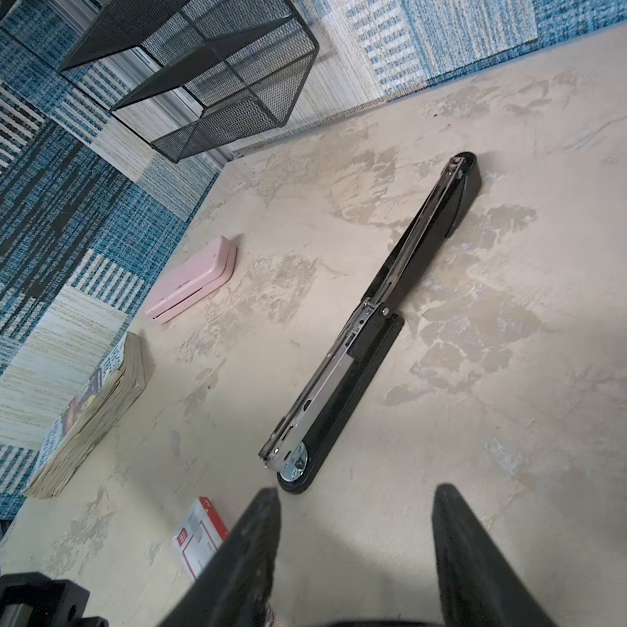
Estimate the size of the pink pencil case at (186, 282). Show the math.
Actual span ≈ 16.6 cm
Edge pixels: (144, 312), (235, 250)
Apparent span = √((235 - 144)² + (312 - 250)²) = 110 px
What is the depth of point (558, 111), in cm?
29.2
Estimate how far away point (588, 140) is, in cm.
26.3
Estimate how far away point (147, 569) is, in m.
0.322
